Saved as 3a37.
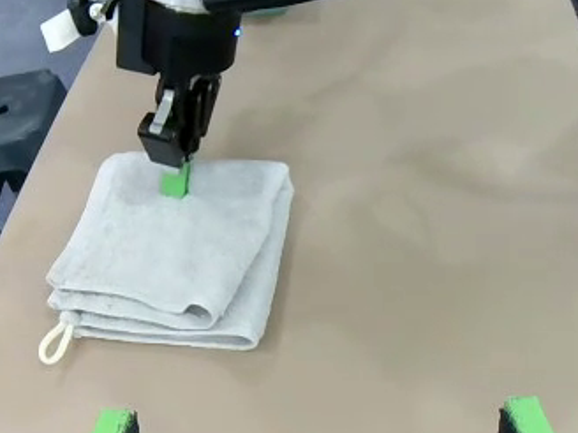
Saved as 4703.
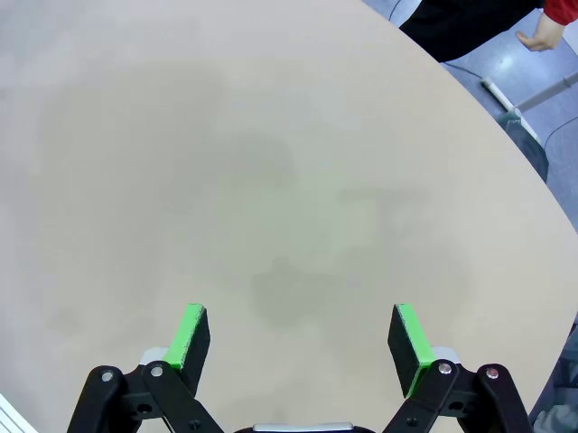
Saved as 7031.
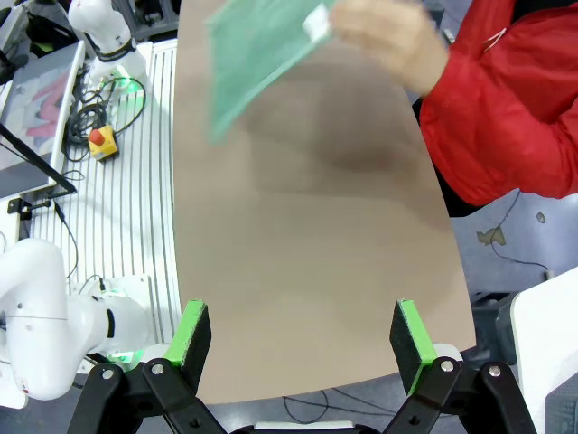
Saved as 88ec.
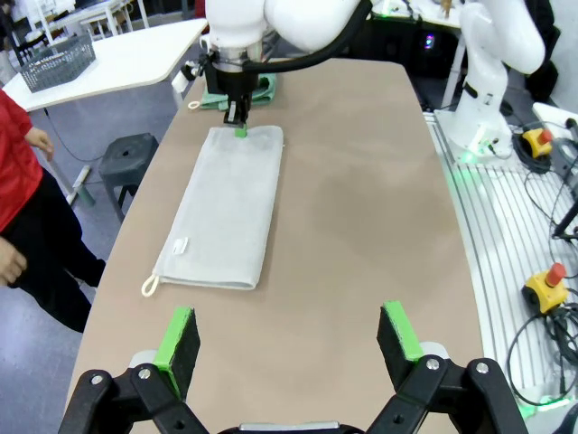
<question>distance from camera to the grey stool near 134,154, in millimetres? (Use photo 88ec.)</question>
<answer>1407 millimetres</answer>
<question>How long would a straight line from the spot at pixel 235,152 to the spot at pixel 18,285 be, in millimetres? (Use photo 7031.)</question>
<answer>518 millimetres</answer>
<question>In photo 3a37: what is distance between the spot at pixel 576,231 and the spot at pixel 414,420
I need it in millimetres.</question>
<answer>229 millimetres</answer>
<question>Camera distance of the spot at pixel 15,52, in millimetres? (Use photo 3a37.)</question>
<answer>2384 millimetres</answer>
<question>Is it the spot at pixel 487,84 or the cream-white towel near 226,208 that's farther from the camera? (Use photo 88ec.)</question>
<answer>the spot at pixel 487,84</answer>
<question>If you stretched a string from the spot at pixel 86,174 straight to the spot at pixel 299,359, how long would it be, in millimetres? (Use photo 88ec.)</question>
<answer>2130 millimetres</answer>
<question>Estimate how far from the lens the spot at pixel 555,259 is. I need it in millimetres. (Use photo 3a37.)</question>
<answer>505 millimetres</answer>
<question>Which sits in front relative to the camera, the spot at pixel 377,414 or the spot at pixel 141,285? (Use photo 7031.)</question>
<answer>the spot at pixel 141,285</answer>
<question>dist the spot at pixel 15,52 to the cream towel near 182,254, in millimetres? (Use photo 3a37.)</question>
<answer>2246 millimetres</answer>
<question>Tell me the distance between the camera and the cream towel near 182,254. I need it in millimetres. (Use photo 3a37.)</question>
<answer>515 millimetres</answer>
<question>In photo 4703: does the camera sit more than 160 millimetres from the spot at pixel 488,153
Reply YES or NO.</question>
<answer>YES</answer>
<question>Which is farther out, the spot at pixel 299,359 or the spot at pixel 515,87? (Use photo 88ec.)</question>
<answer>the spot at pixel 515,87</answer>
